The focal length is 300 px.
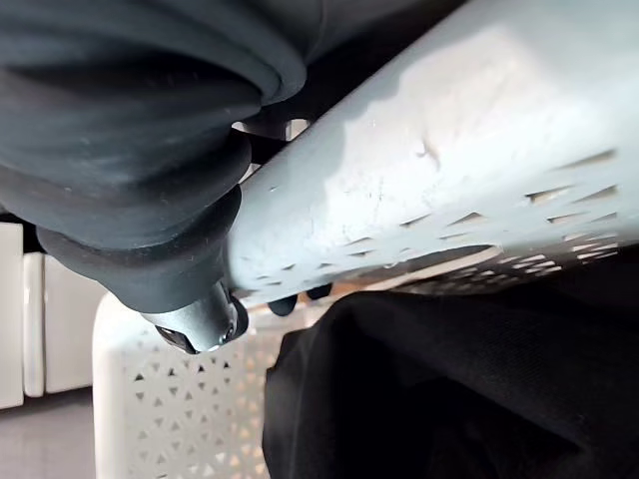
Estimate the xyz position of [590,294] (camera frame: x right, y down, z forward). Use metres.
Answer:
(0.102, 0.016, 0.108)

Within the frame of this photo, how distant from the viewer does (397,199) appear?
5.8cm

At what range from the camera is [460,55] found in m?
0.04

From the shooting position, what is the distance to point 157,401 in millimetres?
168

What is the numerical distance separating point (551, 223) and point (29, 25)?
0.315 feet

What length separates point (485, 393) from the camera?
0.272 feet

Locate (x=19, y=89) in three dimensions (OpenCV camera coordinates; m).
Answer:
(-0.031, -0.017, 0.031)

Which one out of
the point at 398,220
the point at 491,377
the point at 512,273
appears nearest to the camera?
the point at 398,220

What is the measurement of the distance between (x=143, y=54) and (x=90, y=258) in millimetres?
38

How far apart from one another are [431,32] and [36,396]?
448mm

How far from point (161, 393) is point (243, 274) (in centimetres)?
12.5

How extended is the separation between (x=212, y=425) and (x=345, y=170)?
0.19 metres

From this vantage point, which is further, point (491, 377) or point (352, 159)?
point (491, 377)

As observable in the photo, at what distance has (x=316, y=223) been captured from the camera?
2.71 inches

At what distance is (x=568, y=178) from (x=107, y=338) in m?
0.18

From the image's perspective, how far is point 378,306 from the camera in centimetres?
10.8

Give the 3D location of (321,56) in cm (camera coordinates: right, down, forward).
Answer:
(0.2, -3.7, 5.7)

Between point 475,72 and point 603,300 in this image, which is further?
point 603,300

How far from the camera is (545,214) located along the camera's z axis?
6.5 cm

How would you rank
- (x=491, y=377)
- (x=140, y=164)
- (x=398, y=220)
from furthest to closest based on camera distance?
1. (x=491, y=377)
2. (x=398, y=220)
3. (x=140, y=164)

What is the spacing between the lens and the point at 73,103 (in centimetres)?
3.2

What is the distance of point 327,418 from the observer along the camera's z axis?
10.2 centimetres

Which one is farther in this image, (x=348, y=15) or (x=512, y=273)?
(x=512, y=273)
